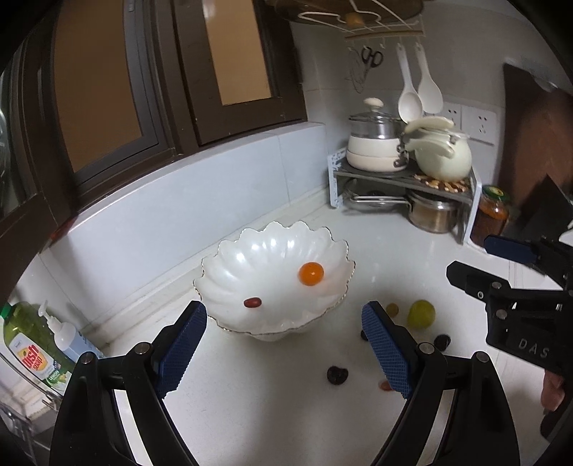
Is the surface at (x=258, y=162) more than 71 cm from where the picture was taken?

no

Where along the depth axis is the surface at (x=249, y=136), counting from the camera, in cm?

The surface at (x=249, y=136) sits about 50.0 cm away.

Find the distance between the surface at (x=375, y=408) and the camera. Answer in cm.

Around 21.0 cm.

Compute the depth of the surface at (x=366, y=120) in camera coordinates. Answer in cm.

It's 44.9 cm away.

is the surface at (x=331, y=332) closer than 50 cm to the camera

yes

